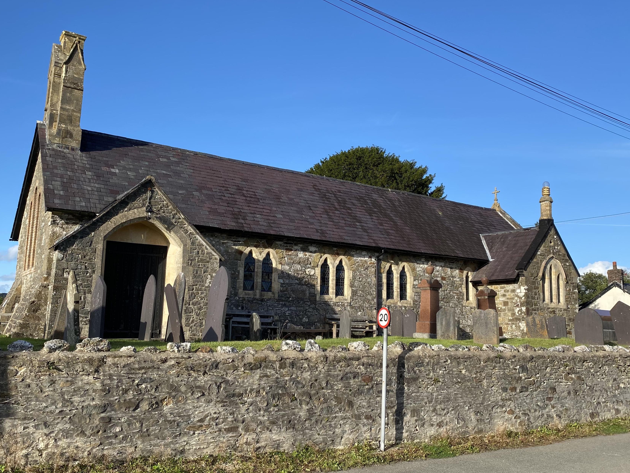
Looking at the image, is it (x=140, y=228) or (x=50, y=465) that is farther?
(x=140, y=228)

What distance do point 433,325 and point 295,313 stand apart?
213 inches

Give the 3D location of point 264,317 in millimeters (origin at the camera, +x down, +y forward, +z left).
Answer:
(2806, 19445, 1740)

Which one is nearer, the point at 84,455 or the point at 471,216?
the point at 84,455

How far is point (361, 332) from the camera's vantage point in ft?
70.0

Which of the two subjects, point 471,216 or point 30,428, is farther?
point 471,216

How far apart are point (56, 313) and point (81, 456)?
9429 millimetres

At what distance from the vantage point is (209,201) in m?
20.4

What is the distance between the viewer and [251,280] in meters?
19.8

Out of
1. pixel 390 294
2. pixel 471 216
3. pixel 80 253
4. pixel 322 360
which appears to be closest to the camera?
pixel 322 360

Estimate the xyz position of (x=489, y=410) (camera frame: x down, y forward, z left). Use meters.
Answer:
(3.33, 10.72, -3.34)

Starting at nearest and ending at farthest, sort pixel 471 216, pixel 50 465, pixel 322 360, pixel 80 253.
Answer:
pixel 50 465
pixel 322 360
pixel 80 253
pixel 471 216

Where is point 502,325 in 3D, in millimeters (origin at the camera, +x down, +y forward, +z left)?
(3940, 24872, -8361)

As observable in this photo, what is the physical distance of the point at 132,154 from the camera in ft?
69.0

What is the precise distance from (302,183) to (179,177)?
6333 mm

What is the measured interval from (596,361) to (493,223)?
18756 millimetres

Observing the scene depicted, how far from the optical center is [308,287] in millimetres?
20882

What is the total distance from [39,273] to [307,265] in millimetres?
9071

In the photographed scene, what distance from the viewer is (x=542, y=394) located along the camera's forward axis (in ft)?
38.3

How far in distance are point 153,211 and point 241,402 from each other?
8.98 metres

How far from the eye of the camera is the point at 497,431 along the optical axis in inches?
425

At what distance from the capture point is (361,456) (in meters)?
8.58

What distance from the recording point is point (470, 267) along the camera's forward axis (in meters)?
26.4
